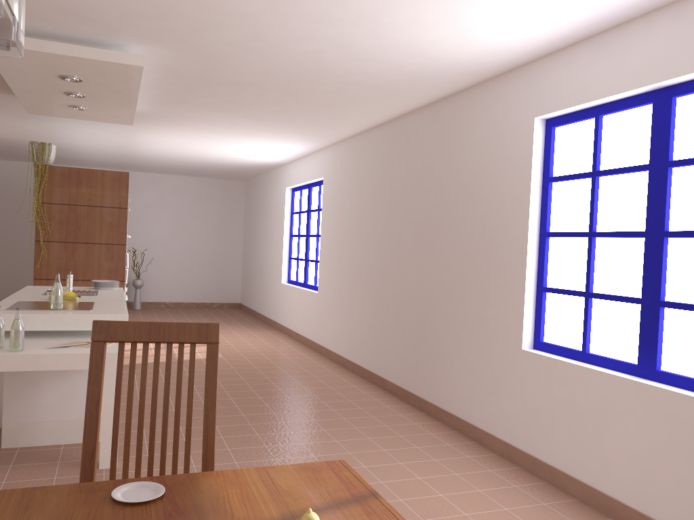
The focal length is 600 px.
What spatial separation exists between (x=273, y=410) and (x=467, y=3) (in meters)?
3.19

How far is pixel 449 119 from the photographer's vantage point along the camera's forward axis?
4641 mm

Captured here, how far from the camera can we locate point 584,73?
10.9 ft

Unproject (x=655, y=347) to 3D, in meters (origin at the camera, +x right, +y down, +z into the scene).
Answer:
(1.50, 0.42, 2.92)

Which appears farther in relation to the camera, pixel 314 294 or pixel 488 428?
pixel 314 294

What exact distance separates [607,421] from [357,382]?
297cm

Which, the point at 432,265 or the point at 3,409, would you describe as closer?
the point at 3,409

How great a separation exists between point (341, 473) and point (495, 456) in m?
2.68

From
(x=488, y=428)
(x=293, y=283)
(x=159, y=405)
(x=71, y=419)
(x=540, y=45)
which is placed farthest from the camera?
(x=293, y=283)

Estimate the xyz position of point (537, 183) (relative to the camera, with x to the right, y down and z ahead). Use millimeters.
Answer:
(1181, -472, 3721)

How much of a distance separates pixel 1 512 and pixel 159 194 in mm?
10573

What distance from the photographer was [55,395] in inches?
144

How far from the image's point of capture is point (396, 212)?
5.44 metres

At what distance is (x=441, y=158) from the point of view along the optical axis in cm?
473

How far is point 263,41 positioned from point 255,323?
658cm

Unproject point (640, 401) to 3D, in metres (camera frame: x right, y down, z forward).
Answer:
(1.41, 0.68, 2.88)

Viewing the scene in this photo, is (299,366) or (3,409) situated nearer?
(3,409)

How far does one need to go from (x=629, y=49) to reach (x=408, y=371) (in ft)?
9.96

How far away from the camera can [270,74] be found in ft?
14.1

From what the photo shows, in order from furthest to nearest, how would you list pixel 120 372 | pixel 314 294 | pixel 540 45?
pixel 314 294 > pixel 540 45 > pixel 120 372

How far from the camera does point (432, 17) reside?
10.2ft

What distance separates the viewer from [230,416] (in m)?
4.43

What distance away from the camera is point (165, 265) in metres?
11.3
